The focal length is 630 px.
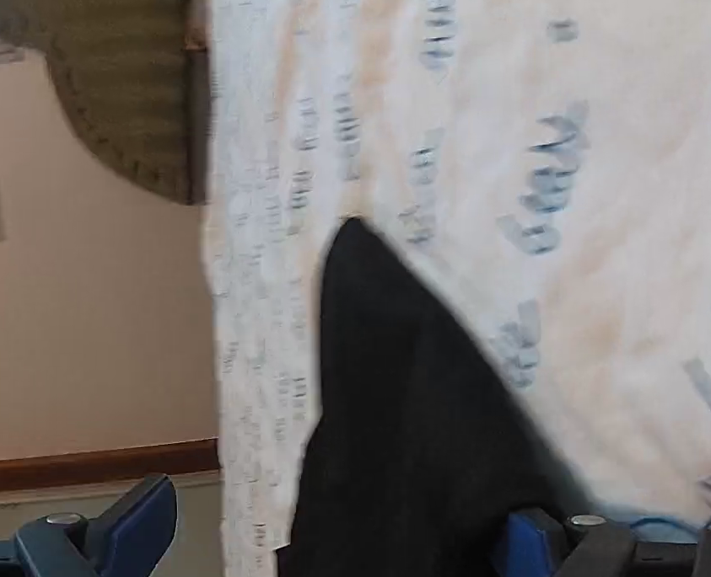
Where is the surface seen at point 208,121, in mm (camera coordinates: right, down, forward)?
(-332, -386, 1390)

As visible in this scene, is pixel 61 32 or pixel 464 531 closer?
pixel 464 531

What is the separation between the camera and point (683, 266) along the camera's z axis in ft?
0.331

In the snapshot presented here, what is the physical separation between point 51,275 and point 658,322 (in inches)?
62.05

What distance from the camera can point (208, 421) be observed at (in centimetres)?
178.5

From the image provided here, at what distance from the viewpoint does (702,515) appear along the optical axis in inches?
3.84

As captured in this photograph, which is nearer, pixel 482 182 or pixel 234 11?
pixel 482 182

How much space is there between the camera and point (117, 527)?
0.303 feet

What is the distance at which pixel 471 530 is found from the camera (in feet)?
0.391

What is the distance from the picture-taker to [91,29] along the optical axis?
47.94 inches

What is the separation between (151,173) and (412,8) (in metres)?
1.310

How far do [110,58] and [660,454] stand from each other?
1.403 metres

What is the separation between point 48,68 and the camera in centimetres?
124.8

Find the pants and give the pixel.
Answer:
(391,414)

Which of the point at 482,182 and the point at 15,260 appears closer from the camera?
the point at 482,182

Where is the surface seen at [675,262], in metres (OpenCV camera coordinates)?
(0.057, -0.006, 0.103)

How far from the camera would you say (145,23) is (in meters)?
1.250

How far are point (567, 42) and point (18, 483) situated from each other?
1905 millimetres
